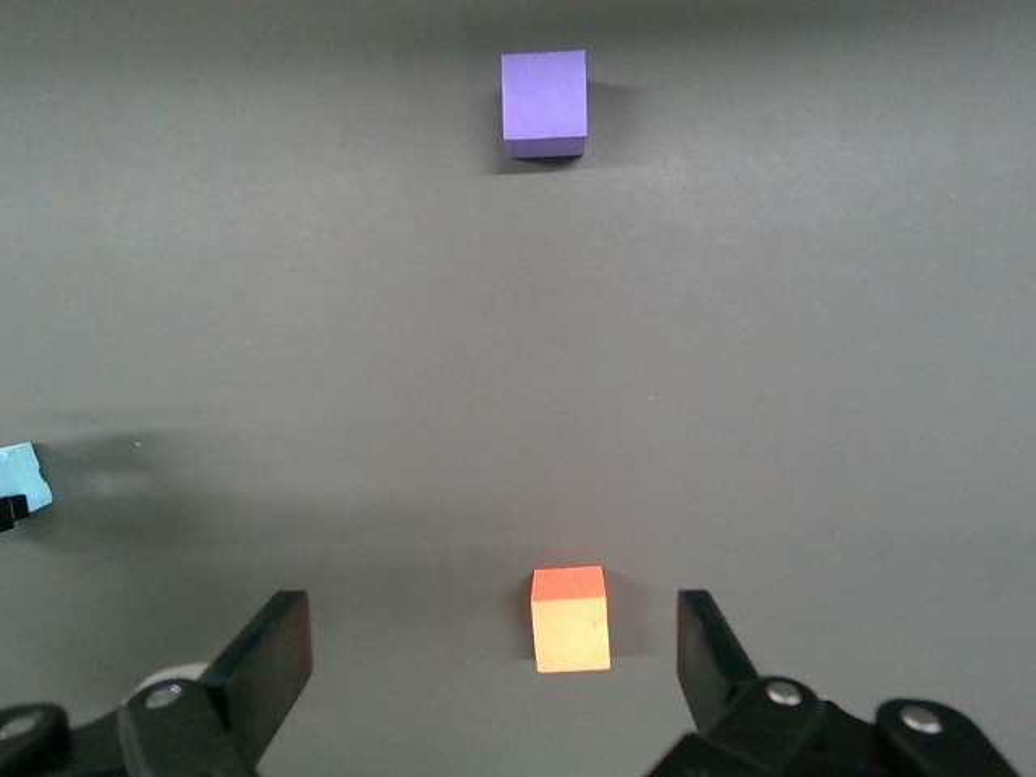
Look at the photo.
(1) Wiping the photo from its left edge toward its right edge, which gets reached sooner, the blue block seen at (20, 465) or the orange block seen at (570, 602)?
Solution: The blue block
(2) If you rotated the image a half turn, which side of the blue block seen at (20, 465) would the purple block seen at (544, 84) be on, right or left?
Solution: Left
